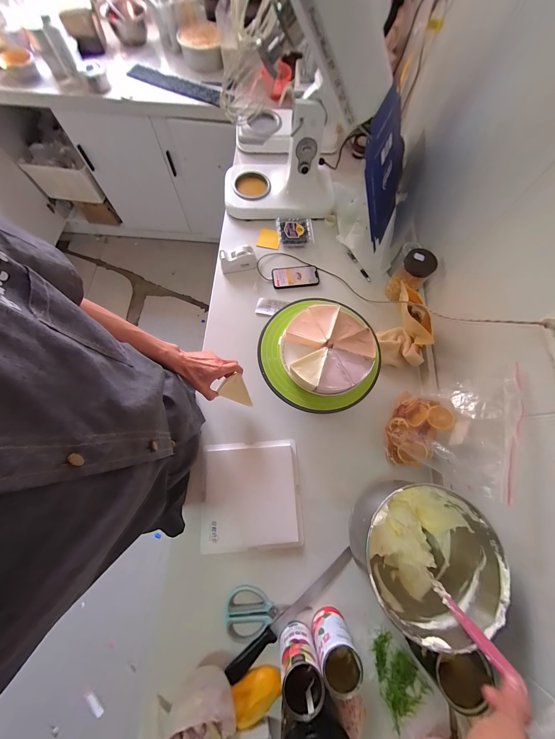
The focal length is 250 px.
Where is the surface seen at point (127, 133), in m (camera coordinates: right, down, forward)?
(-0.690, -1.090, 1.144)

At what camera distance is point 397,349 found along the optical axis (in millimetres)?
704

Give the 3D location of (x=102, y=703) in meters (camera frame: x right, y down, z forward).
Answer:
(-0.357, 0.683, 0.506)

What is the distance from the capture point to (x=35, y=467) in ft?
0.547

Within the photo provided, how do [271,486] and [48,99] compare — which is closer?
[271,486]

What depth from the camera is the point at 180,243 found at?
171.2 cm

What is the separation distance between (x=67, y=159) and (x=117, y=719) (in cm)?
224.6

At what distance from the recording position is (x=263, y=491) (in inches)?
24.22

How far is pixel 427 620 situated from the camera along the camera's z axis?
16.63 inches

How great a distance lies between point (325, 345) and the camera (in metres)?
0.547

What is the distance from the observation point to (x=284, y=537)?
57.1 centimetres

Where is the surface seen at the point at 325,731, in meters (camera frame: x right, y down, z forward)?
(0.077, 0.583, 0.398)

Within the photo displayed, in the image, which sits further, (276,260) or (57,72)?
(57,72)

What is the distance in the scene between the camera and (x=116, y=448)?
0.239 meters

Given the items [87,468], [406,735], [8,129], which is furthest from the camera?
[8,129]

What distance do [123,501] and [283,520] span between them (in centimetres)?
45.4

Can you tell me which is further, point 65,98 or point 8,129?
point 8,129

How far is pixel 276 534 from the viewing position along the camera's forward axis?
22.66 inches

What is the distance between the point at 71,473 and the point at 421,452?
0.633 meters

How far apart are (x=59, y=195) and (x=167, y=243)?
60.1 cm

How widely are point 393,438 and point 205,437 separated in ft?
1.543

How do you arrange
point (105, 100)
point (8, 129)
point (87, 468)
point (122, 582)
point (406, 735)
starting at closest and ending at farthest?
point (87, 468) → point (406, 735) → point (122, 582) → point (105, 100) → point (8, 129)

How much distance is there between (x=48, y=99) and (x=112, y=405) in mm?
1678
